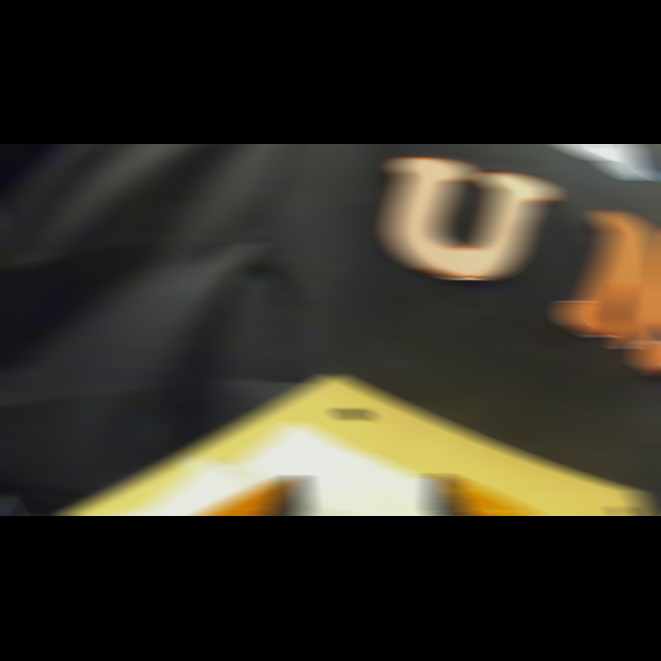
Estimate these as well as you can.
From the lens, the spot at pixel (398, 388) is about 65 cm away.
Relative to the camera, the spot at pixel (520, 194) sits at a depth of 39 cm.
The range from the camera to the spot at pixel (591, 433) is 37 cm.
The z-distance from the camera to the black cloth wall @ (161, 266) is 50 cm.
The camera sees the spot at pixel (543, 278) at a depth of 41 cm.
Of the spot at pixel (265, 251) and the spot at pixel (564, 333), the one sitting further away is the spot at pixel (265, 251).
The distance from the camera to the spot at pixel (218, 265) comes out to 60 cm.
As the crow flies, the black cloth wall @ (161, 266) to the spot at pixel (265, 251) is 26 cm.
